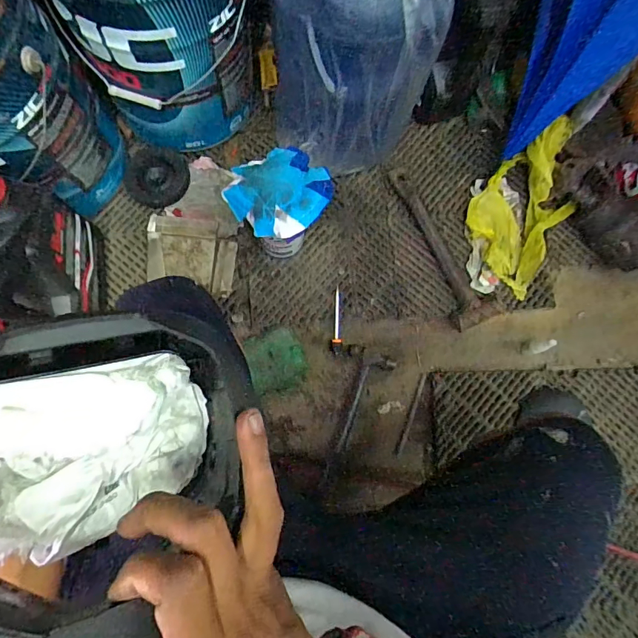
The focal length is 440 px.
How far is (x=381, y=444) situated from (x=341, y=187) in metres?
0.505

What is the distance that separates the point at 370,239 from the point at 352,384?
0.286 meters

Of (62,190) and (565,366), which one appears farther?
(565,366)

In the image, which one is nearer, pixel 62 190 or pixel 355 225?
pixel 62 190

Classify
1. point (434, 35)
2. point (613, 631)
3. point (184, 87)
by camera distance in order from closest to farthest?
1. point (434, 35)
2. point (184, 87)
3. point (613, 631)

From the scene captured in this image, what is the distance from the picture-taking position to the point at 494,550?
803 mm

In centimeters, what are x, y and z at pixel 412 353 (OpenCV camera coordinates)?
(17.7, 6.4, 84.5)

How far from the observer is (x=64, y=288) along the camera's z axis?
2.230 ft

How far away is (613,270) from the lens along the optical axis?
0.853 m

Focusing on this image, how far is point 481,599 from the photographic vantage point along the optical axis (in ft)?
2.609

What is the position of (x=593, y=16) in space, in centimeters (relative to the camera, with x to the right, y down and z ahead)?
(39.3, -43.4, 63.3)

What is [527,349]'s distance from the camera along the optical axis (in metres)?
0.848

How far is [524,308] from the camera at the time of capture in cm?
86.5

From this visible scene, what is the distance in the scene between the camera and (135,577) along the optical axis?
0.194 m

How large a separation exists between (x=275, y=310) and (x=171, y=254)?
22.6 centimetres

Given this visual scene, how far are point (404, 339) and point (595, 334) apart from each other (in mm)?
386

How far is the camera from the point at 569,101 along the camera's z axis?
0.745m

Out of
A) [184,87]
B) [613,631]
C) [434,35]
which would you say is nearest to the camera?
[434,35]

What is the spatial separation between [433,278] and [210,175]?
0.480m

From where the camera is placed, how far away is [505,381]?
32.82 inches

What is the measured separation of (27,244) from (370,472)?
66.5 centimetres

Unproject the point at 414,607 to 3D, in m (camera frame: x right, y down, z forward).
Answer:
(0.176, 0.531, 0.826)

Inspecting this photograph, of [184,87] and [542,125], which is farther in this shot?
[542,125]
